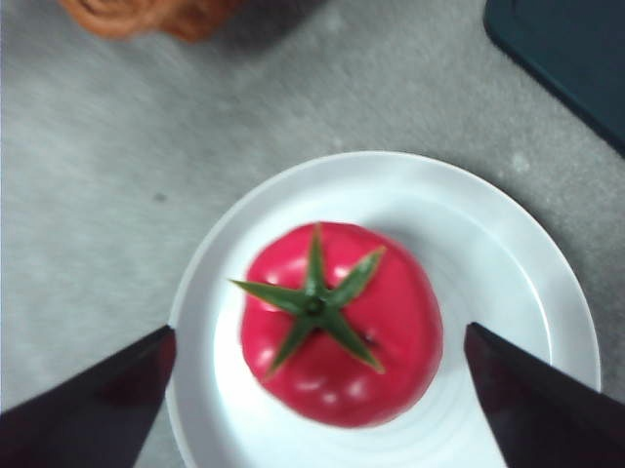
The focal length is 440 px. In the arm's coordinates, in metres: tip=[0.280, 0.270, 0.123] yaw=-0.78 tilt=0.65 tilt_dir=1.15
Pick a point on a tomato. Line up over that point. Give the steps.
Tomato: pixel (339, 323)
Where the gripper would land: (344, 338)
Error right in the image ≈ -0.002 m
Error up in the image ≈ 0.005 m
Image right, in the arm's axes = (cos(yaw), sin(yaw)) = (cos(-0.78), sin(-0.78)) = (0.711, -0.703)
Image up, in the arm's axes = (-sin(yaw), cos(yaw)) = (0.703, 0.711)
Move = error right · image right + error up · image up = -0.002 · (0.711, -0.703) + 0.005 · (0.703, 0.711) = (0.002, 0.005) m
Goal = tip + move = (0.280, 0.270) + (0.002, 0.005) = (0.282, 0.275) m
Length of the move = √(0.002² + 0.005²) = 0.005 m
Lined up to begin with (within 0.02 m)? 0.005 < 0.02, so yes
